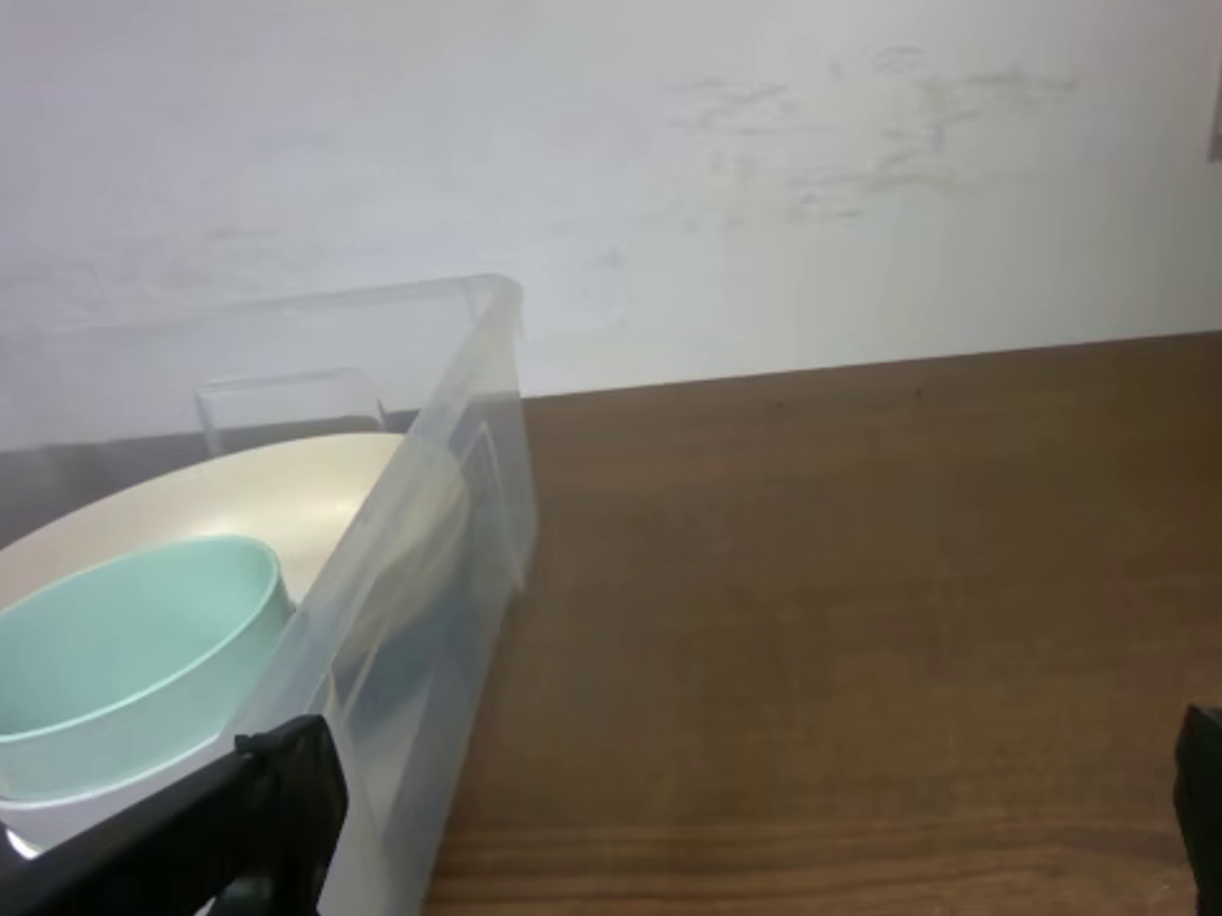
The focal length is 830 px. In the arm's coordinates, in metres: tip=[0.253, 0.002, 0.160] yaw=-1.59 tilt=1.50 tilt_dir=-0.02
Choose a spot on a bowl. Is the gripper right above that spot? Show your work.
Bowl: pixel (100, 677)
Going straight down, the gripper lands: below the image
Offset right in the image ≈ -0.182 m
Offset up in the image ≈ 0.100 m
Image right, in the arm's axes = (cos(yaw), sin(yaw)) = (cos(-1.59), sin(-1.59)) = (-0.019, -1.000)
Image up, in the arm's axes = (-sin(yaw), cos(yaw)) = (1.000, -0.019)
Move = offset right × image right + offset up × image up = -0.182 × (-0.019, -1.000) + 0.100 × (1.000, -0.019) = (0.103, 0.180) m
Target = tip + move = (0.253, 0.002) + (0.103, 0.180) = (0.356, 0.182) m
Distance to move = √(0.103² + 0.180²) = 0.207 m
Lined up (within 0.02 m)? 0.207 ≥ 0.02, so no
